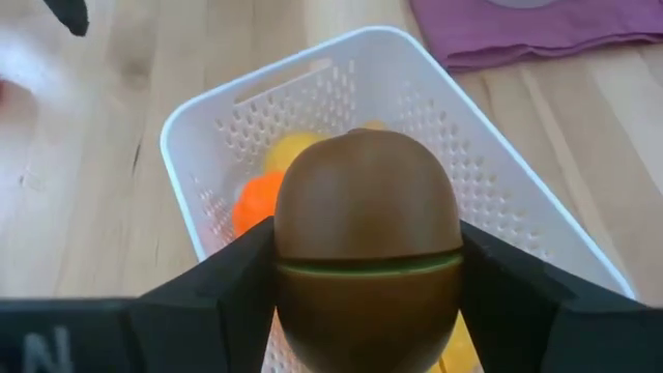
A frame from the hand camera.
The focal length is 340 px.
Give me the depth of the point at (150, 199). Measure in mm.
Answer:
249
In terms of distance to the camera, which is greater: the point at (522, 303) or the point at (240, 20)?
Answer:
point at (240, 20)
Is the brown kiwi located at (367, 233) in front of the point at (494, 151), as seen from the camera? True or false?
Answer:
True
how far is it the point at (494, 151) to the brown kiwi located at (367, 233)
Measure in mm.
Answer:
122
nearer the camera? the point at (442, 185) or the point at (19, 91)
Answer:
point at (442, 185)
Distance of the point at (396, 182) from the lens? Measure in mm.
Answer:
78
